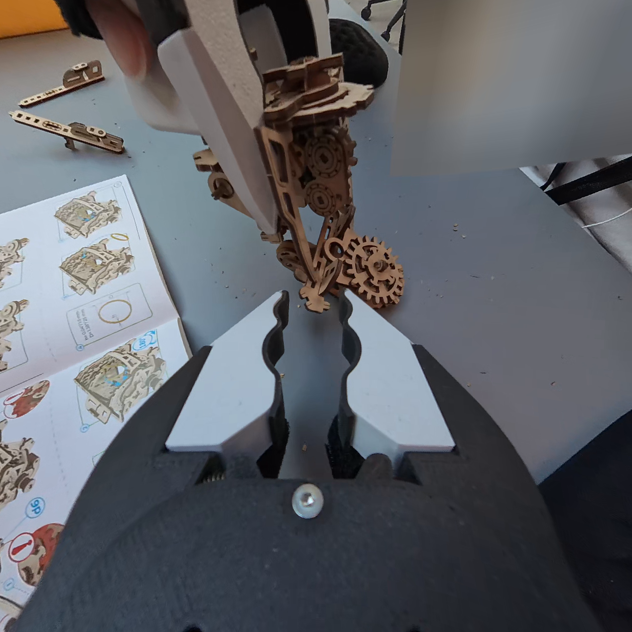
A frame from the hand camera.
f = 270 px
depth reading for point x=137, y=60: 8.5 centimeters
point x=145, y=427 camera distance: 6.7 centimeters
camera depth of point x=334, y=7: 36.0 centimeters
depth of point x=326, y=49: 11.9 centimeters
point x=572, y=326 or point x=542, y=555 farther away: point x=572, y=326
